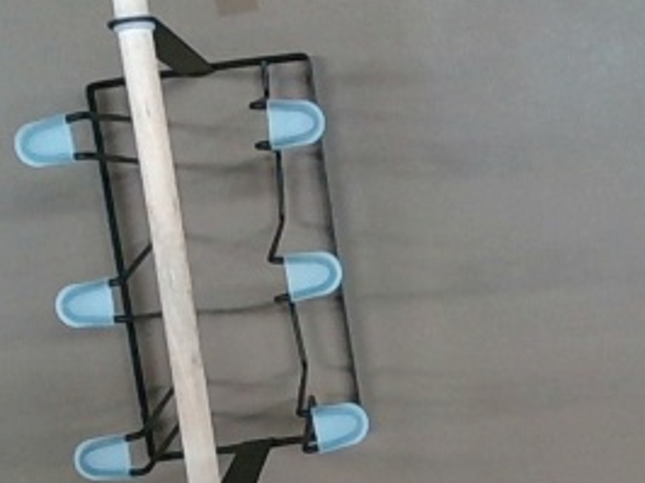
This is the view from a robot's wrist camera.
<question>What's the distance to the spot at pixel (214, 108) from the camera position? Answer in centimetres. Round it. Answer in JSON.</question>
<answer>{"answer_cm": 56}</answer>
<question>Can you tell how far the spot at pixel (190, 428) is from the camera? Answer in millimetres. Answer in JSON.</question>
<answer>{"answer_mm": 390}</answer>
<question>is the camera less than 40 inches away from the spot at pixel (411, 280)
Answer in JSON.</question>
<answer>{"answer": true}</answer>
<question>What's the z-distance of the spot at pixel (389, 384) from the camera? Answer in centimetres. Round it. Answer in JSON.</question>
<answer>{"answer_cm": 57}</answer>
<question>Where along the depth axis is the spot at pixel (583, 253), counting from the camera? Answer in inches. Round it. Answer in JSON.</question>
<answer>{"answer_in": 22}</answer>
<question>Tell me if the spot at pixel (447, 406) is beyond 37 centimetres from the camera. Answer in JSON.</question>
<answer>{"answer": true}</answer>
